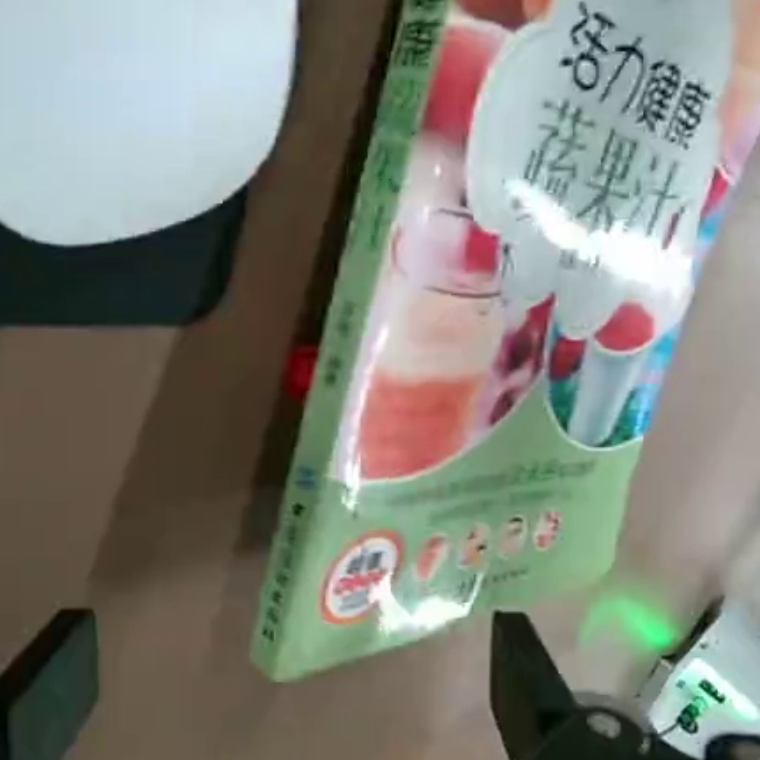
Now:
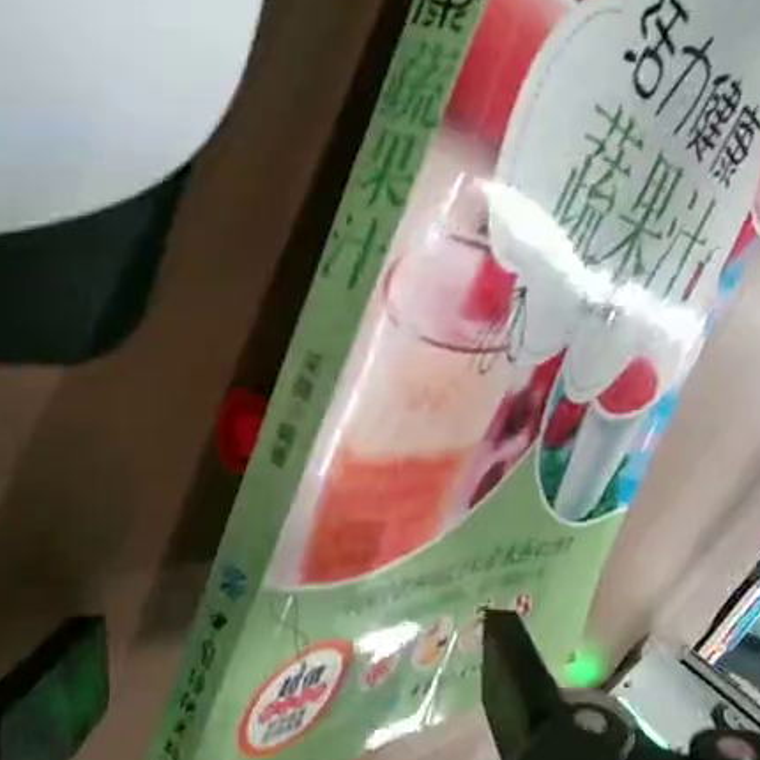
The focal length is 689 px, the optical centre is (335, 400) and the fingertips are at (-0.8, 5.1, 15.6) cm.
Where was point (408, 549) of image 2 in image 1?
[441, 458]
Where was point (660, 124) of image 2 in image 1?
[606, 108]
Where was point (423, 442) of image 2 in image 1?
[439, 369]
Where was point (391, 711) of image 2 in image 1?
[443, 602]
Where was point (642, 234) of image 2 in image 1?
[609, 195]
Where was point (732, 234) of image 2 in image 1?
[703, 187]
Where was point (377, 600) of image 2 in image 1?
[419, 500]
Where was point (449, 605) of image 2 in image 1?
[483, 513]
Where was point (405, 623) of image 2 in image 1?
[446, 524]
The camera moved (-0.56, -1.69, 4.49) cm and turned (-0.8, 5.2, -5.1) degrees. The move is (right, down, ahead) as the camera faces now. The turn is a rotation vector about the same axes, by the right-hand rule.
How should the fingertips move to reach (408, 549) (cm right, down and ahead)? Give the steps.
Same point in image 1: (441, 458)
Lens distortion: small
Corrected for the turn = (441, 458) rotated by (0.8, -5.2, 5.1) degrees = (373, 454)
Disparity in y = 454 - 549 = -95 px
Pixels from centre = 454 - 400 = 54 px
Depth = (focal length · move down - pixels from centre · move ahead) / disparity = (689 · (-1.69) - 54 · 4.49) / (-95) = (-1164.41 - 242.46) / (-95) = -1406.87 / (-95) = 14.8 cm
Right of the camera = (x - centre x) · depth / focal length = (408 - 335) · 14.8 / 689 = 1.6 cm
Down from the camera = (y - centre y) · depth / focal length = (549 - 400) · 14.8 / 689 = 3.2 cm
Offset = (right, down, depth) - fingertips = (1.6, 3.2, 14.8) - (-0.8, 5.1, 15.6) = (2.4, -1.9, -0.8) cm
Would closing now pinch that exact spot? no
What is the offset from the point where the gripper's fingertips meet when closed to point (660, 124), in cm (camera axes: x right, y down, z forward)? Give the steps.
Same point in image 1: (606, 108)
Lens distortion: small
Corrected for the turn = (606, 108) rotated by (0.8, -5.2, 5.1) degrees = (562, 128)
Disparity in x = 562 - 660 = -98 px
Pixels from centre = 562 - 335 = 227 px
Depth = (focal length · move right - pixels from centre · move ahead) / disparity = (689 · (-0.56) - 227 · 4.49) / (-98) = (-385.84 - 1019.23) / (-98) = -1405.07 / (-98) = 14.3 cm
Right of the camera = (x - centre x) · depth / focal length = (660 - 335) · 14.3 / 689 = 6.7 cm
Down from the camera = (y - centre y) · depth / focal length = (124 - 400) · 14.3 / 689 = -5.7 cm
Offset = (right, down, depth) - fingertips = (6.7, -5.7, 14.3) - (-0.8, 5.1, 15.6) = (7.5, -10.8, -1.3) cm
Would closing now pinch that exact spot? no
